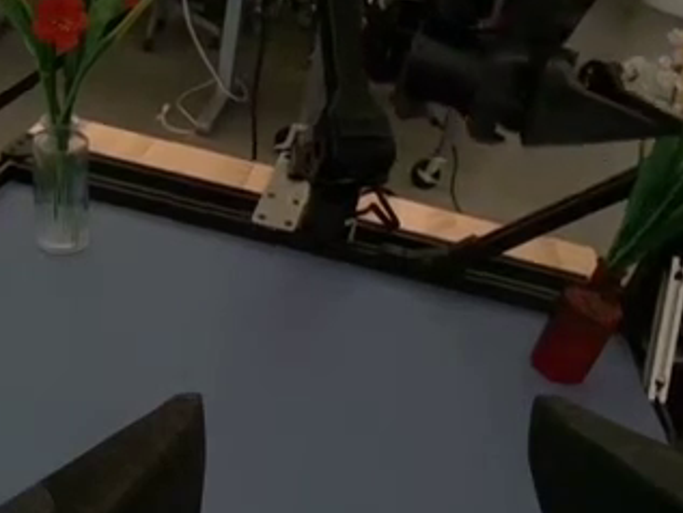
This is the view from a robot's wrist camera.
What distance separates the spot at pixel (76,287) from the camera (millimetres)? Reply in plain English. I'd say 651 mm.
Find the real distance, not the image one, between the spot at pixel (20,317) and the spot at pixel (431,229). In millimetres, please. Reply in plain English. Close to 492 mm.
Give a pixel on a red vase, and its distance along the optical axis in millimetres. (576,333), 668 mm
